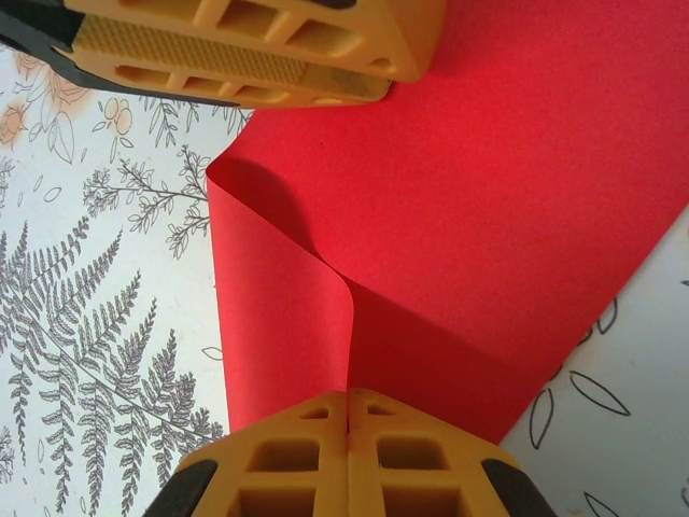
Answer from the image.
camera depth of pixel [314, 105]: 102 mm
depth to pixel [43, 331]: 166 mm
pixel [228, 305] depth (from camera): 116 mm
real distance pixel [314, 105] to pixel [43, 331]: 144 mm
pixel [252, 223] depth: 114 mm
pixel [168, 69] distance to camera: 78 mm
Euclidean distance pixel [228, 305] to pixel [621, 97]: 100 mm
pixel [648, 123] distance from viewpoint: 72 mm
